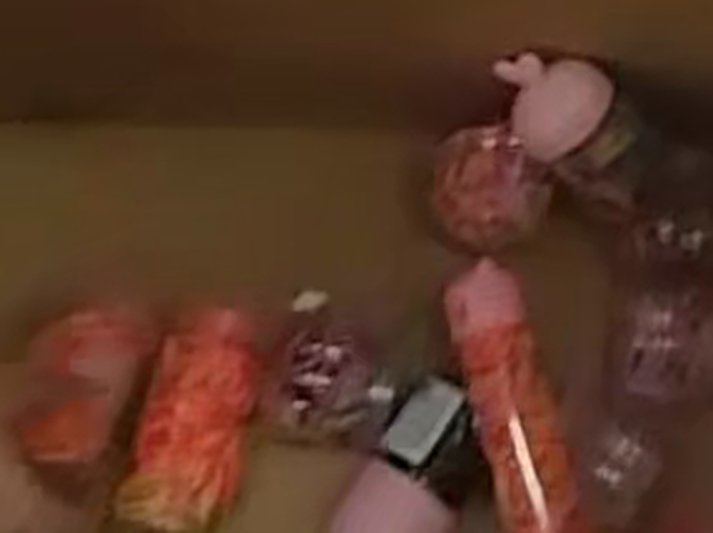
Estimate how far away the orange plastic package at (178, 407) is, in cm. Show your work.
Endpoints: (229, 307), (165, 532)
Actual size ≈ 12.0 cm
Size in the image = sqrt((229 - 165)^2 + (532 - 307)^2) = 234 px
Focal length ≈ 1470 px
Depth = focal length * actual size / size in the image = 1470 * 12.0 / 234 = 75.4 cm
